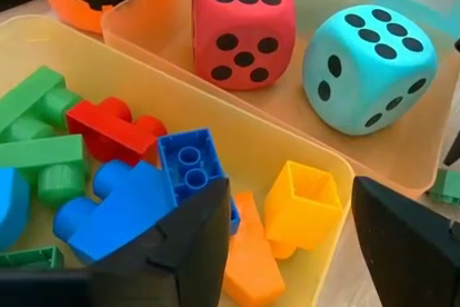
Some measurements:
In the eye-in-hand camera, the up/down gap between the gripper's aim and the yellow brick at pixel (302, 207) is five centimetres down.
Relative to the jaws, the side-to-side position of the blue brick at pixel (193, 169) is five centimetres to the left.
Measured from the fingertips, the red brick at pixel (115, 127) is seventeen centimetres away.
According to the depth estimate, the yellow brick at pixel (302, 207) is twenty centimetres from the camera.
